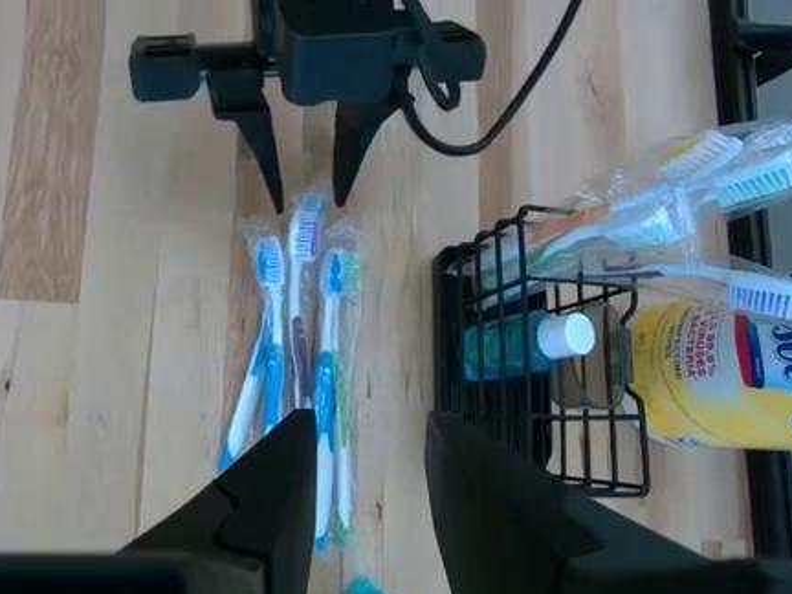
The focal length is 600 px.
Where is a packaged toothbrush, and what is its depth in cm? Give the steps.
Pixel: (341, 266)
Endpoints: (330, 551), (344, 221)
Size in pixels = sqrt((344 - 330)**2 + (551 - 221)**2) = 330 px
True size ~ 21.1 cm
Distance from the camera = focal length * true size / size in pixels = 600 * 21.1 / 330 = 38.4 cm
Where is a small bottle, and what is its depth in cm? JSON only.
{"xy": [561, 340], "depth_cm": 31.2}
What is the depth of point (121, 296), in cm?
35.5
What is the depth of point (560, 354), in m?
0.317
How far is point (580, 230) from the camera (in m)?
0.267
